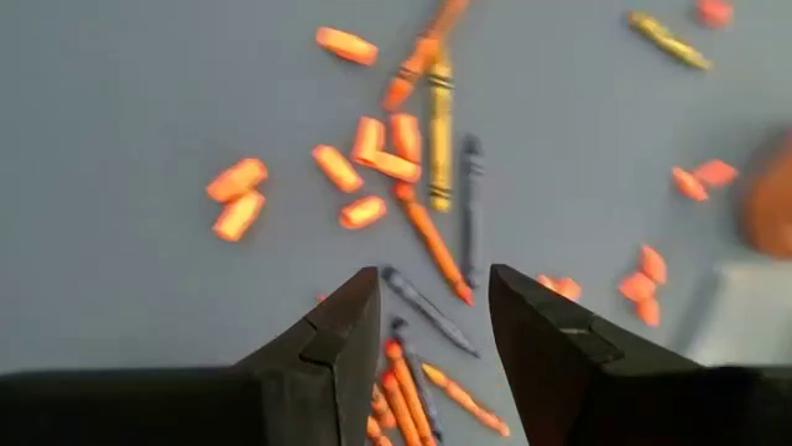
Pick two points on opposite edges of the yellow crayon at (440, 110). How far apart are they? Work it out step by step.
True span ≈ 9.0 cm
Opposite edges: (440, 48), (440, 211)
Span in pixels = 211 - 48 = 163 px
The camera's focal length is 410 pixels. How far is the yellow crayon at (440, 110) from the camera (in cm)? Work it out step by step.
Distance from the camera = focal length · true span / span in pixels = 410 · 9.0 / 163 = 22.6 cm
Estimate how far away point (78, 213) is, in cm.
16.2
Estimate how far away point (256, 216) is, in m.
0.193
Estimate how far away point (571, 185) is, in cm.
28.4
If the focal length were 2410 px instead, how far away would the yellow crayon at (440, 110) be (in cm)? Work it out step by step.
Distance from the camera = focal length · true span / span in pixels = 2410 · 9.0 / 163 = 133.1 cm
